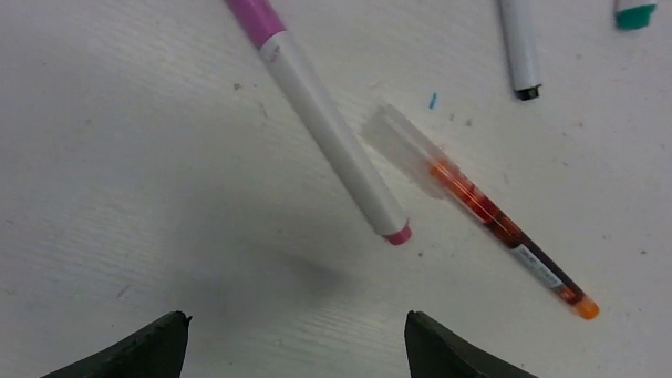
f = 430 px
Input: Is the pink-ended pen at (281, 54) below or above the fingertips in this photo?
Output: above
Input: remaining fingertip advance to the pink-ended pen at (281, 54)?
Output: 3.1 in
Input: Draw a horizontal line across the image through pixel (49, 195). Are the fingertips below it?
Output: yes
